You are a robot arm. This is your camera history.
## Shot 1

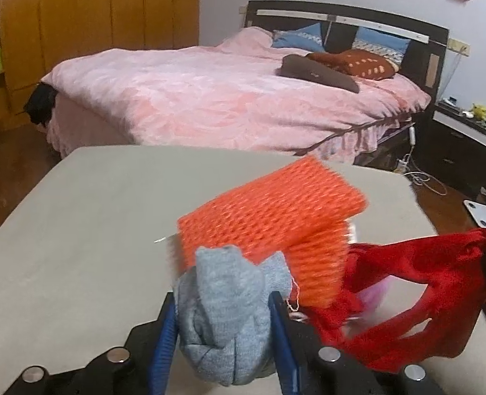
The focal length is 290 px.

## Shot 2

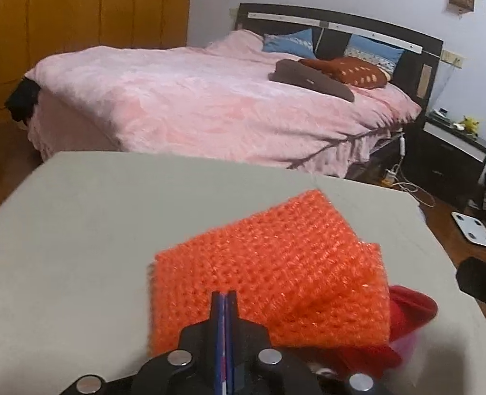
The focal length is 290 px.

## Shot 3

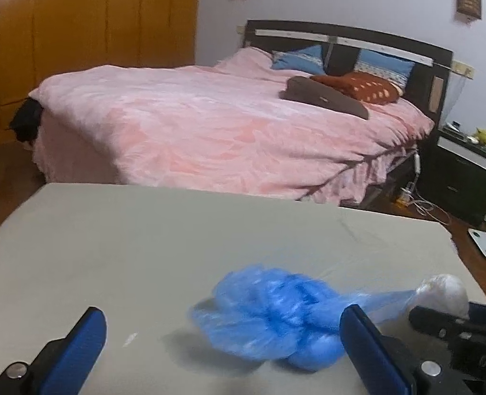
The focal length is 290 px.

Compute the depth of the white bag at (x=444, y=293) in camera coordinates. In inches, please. 6.3 in
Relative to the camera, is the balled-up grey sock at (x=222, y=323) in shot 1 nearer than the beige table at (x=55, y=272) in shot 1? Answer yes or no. yes
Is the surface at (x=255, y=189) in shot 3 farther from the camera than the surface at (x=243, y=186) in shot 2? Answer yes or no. yes
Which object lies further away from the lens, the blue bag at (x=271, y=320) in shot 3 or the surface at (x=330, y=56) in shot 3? the surface at (x=330, y=56) in shot 3
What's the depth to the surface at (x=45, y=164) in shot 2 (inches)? 14.1 in
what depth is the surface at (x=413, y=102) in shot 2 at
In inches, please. 67.3 in
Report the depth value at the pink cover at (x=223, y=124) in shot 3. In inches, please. 22.6 in
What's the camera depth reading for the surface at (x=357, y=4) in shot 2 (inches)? 71.6 in
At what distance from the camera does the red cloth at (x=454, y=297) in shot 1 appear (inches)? 5.5 in
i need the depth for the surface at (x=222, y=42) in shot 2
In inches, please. 88.5 in
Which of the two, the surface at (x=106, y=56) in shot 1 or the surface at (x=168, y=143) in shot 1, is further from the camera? the surface at (x=106, y=56) in shot 1
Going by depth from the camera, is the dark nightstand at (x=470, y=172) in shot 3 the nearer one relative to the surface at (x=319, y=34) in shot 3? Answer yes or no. yes
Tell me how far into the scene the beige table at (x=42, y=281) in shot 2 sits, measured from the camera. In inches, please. 7.7 in
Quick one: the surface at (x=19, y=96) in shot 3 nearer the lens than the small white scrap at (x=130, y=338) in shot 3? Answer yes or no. no
